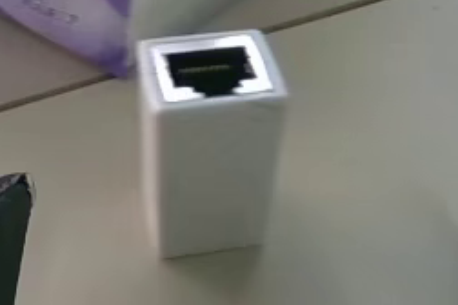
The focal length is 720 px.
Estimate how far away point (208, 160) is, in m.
0.114
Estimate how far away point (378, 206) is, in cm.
13.3
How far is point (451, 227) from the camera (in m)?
0.130
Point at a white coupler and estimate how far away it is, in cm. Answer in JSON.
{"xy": [211, 142], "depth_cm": 11.1}
